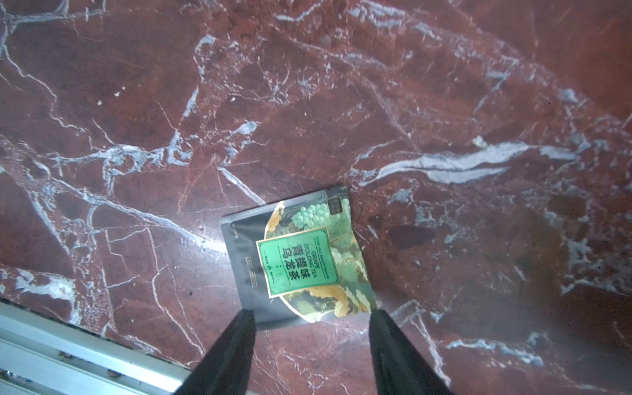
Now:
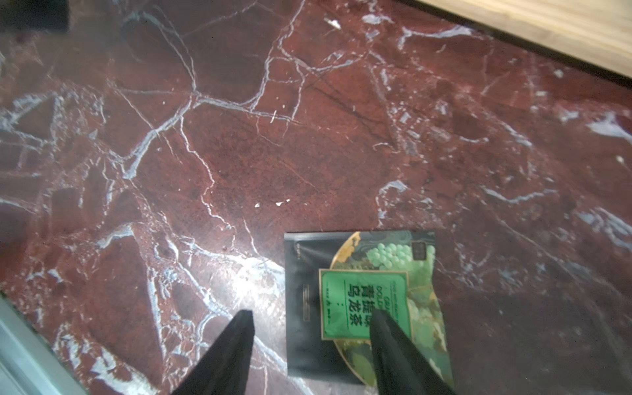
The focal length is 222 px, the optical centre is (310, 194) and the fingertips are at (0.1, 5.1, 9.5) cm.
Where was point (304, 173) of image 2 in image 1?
[130, 58]
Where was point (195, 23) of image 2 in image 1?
out of view
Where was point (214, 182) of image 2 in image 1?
[56, 96]
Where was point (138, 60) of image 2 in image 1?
out of view
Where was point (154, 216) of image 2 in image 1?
[16, 147]
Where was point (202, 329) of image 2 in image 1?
[90, 221]
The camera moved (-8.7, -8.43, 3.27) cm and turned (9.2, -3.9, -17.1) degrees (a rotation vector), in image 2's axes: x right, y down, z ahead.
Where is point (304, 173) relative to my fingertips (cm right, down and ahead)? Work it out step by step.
In image 1: (130, 58)
Lens distortion: small
Corrected for the turn = (130, 58) rotated by (-9.2, 3.9, 17.1) degrees = (204, 70)
Shift in y = 70 − 173 = -103 px
Pixels from centre = 70 − 194 = -124 px
Depth = (focal length × move down − pixels from centre × move ahead) / shift = (222 × (-8.43) − (-124) × 3.27) / (-103) = (-1871.46 − (-405.48)) / (-103) = -1465.98 / (-103) = 14.2 cm
Right of the camera = (x − centre x) × depth / focal length = (304 − 310) × 14.2 / 222 = -0.4 cm
Down from the camera = (y − centre y) × depth / focal length = (173 − 194) × 14.2 / 222 = -1.3 cm
Offset = (right, down, depth) − fingertips = (-0.4, -1.3, 14.2) − (0.1, 5.1, 9.5) = (-0.5, -6.4, 4.7) cm
Would the fingertips close on that exact spot? no
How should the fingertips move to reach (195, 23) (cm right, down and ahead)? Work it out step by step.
In image 1: out of view, so can't triangulate
Depth ≈ 18.5 cm
Right of the camera ≈ -9.6 cm
Down from the camera ≈ -13.3 cm
Offset = (right, down, depth) − fingertips = (-9.6, -13.3, 18.5) − (0.1, 5.1, 9.5) = (-9.7, -18.4, 9.0) cm
Would the fingertips close on that exact spot? no
